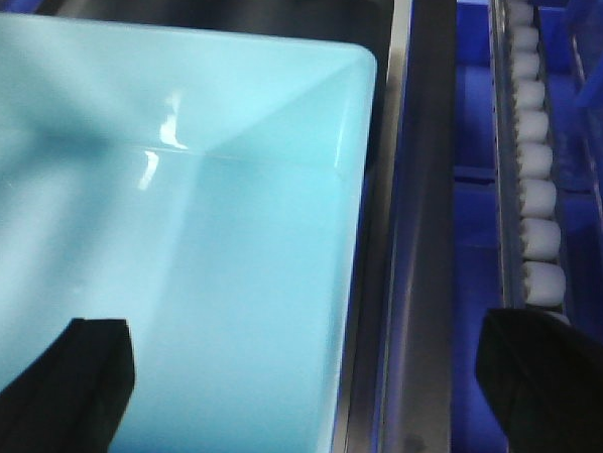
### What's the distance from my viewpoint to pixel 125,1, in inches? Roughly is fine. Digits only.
19

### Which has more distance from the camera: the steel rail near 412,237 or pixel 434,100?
pixel 434,100

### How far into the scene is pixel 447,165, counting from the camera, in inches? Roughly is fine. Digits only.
14

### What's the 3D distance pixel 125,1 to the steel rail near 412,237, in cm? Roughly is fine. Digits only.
38

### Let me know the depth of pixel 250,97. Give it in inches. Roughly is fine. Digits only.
12

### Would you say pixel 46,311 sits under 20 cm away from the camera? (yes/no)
no

